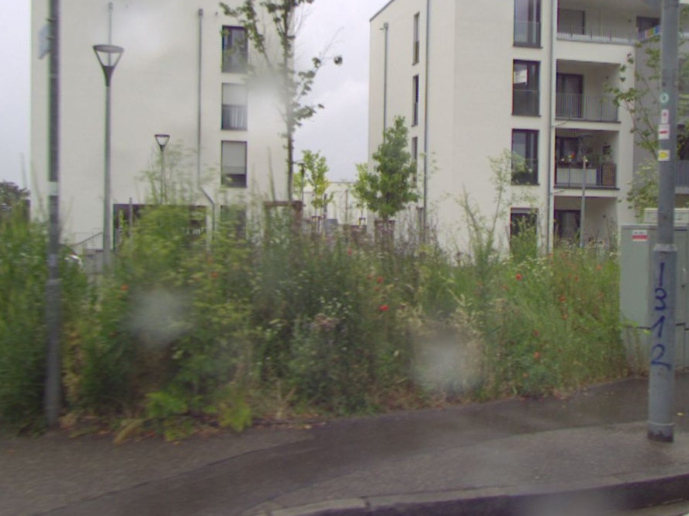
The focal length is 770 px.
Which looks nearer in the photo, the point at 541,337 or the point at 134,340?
the point at 134,340

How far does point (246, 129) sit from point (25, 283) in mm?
35264

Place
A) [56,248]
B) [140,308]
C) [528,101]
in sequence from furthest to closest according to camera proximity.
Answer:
[528,101] > [56,248] > [140,308]

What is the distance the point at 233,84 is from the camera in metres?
40.4

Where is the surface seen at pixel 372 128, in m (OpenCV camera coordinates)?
(1.61, -7.30, 44.65)

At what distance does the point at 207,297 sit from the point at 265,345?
608mm

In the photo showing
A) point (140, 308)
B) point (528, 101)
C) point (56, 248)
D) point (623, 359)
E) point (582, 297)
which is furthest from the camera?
point (528, 101)

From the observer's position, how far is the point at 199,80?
1565 inches

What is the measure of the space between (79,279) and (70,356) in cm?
61

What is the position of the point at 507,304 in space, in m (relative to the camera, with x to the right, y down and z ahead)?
(1.57, 0.43, 7.45)

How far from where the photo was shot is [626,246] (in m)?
7.65

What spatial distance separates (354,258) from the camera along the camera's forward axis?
6.96 meters

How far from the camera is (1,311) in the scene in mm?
5649

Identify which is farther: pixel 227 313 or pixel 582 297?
pixel 582 297

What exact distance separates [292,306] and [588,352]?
10.4ft

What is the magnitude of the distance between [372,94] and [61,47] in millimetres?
39989

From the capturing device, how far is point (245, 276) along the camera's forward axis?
6426mm

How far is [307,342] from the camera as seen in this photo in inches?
236

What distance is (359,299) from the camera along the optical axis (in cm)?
667

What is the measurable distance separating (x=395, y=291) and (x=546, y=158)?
2851 centimetres

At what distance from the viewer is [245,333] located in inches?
222

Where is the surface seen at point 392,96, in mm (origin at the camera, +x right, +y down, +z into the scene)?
(2556, -8331, 40936)

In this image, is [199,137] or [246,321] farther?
[199,137]
